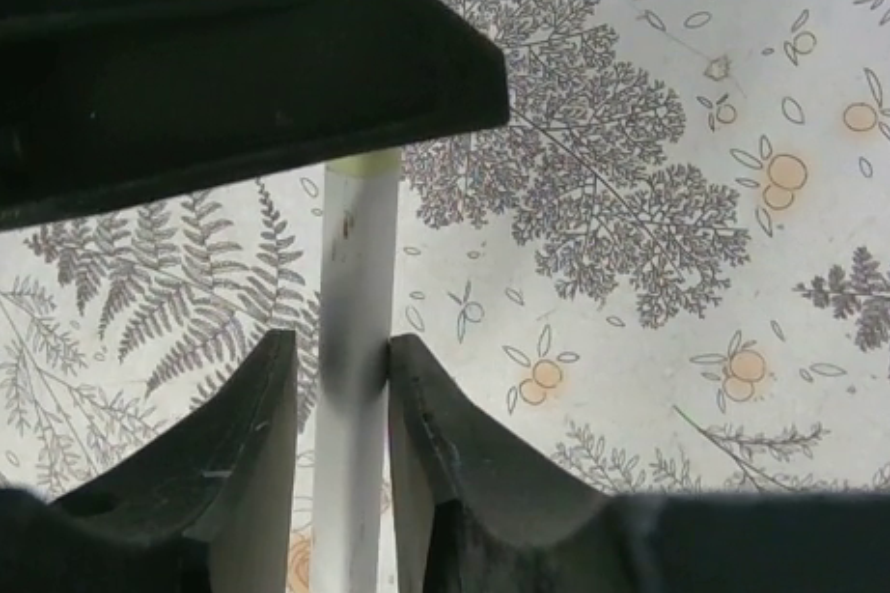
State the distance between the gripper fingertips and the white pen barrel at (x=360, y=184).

Measured at the fingertips, my distance to the white pen barrel at (x=360, y=184) is 3.0cm.

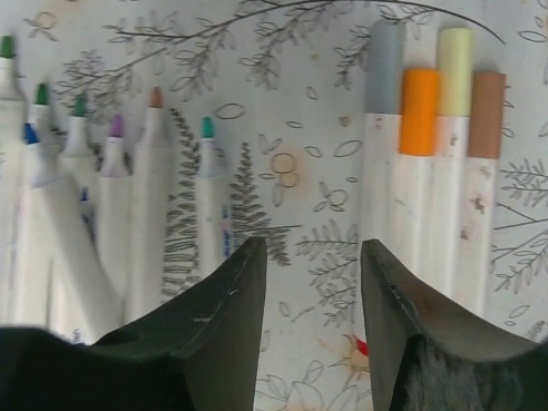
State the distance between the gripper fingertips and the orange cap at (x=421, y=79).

Measured at the fingertips, my distance to the orange cap at (x=421, y=79) is 7.2cm.

